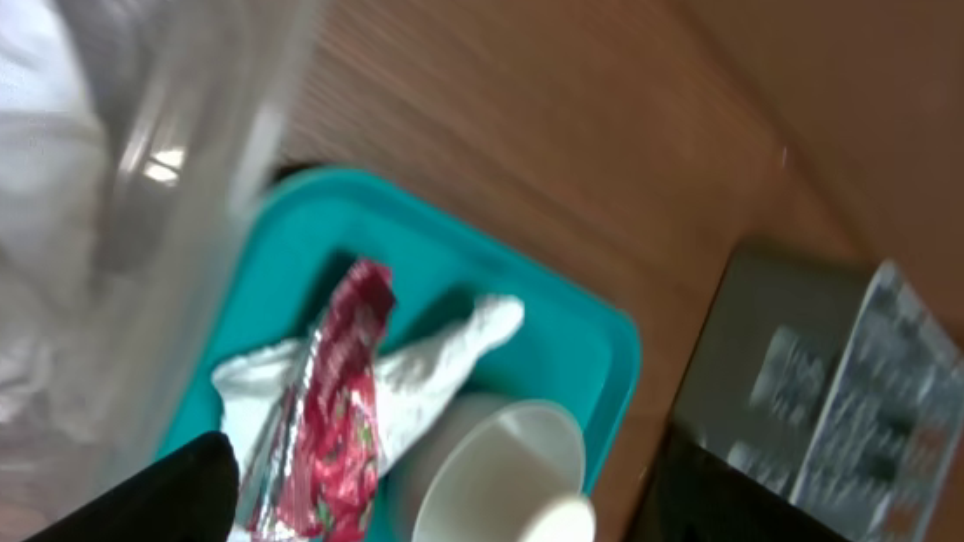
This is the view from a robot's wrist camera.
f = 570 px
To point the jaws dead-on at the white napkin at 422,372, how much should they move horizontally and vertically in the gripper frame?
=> The sideways and vertical offset from the gripper's axis to the white napkin at 422,372 is 1.3 centimetres to the left and 9.8 centimetres down.
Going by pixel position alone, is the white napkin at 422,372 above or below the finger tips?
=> The white napkin at 422,372 appears above the finger tips in the image.
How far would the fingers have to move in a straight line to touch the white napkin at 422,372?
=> It measures 18.3 centimetres.
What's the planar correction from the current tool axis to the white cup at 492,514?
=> Translate 2.0 centimetres to the right and 14.5 centimetres down.
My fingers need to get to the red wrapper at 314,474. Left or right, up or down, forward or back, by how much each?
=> 6.1 centimetres to the left, 12.6 centimetres down and 11.5 centimetres forward to reach the red wrapper at 314,474.
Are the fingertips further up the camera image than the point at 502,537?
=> Yes.
